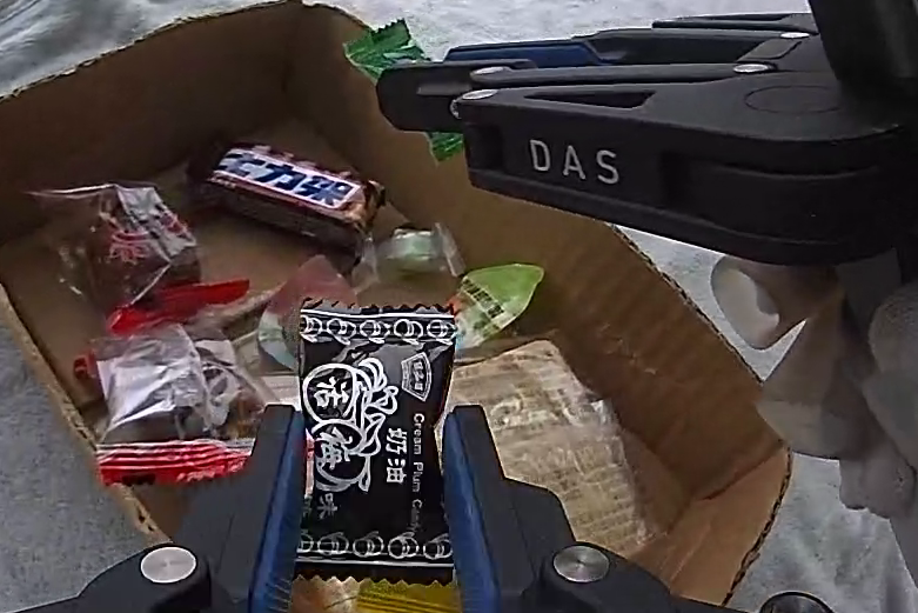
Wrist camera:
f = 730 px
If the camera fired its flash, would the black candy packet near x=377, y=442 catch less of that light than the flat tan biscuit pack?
no
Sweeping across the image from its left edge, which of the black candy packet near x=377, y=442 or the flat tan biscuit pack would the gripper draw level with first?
the black candy packet
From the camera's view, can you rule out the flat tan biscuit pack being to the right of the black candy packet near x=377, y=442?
no
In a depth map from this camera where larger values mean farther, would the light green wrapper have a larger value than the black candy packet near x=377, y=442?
yes
